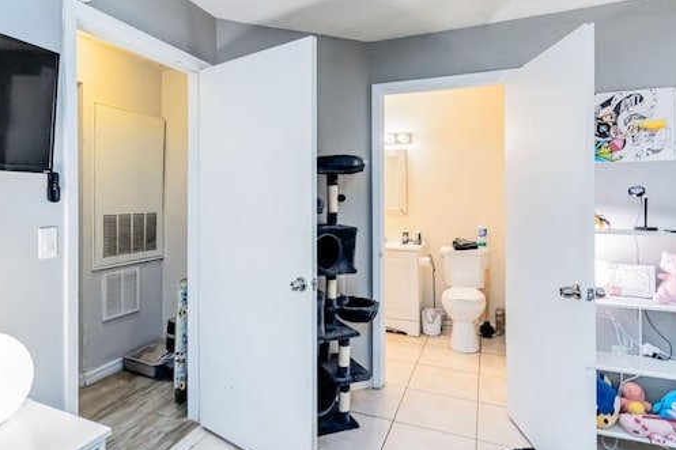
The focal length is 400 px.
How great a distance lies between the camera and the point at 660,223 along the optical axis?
2295 millimetres

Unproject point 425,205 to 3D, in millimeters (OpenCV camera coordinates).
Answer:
(894, -202, 4286)

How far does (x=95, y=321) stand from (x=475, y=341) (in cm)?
310

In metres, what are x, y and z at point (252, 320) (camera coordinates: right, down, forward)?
(-0.45, 0.49, 2.01)

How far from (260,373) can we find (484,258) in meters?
2.55

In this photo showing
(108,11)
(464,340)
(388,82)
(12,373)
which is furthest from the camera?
(464,340)

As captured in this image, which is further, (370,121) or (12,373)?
(370,121)

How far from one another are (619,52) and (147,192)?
3.30 metres

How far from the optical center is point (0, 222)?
127 centimetres

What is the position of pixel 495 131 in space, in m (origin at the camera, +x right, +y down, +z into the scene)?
(1.52, -0.92, 4.04)

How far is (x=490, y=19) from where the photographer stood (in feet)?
8.38

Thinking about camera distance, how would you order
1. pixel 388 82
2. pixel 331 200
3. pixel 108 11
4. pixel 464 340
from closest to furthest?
pixel 108 11 → pixel 331 200 → pixel 388 82 → pixel 464 340

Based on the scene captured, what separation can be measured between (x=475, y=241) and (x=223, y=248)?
2804 millimetres

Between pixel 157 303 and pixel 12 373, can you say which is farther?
pixel 157 303

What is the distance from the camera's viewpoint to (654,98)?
2282 mm

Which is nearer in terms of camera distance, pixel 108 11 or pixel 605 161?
pixel 108 11

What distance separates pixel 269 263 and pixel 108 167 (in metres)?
1.75

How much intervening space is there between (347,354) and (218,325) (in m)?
0.78

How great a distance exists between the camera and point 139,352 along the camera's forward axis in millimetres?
3019

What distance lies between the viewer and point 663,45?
7.57ft

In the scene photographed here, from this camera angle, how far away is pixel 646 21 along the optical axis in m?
2.33

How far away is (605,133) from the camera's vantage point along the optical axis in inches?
93.1

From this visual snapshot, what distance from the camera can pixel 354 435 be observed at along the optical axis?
2.28 metres
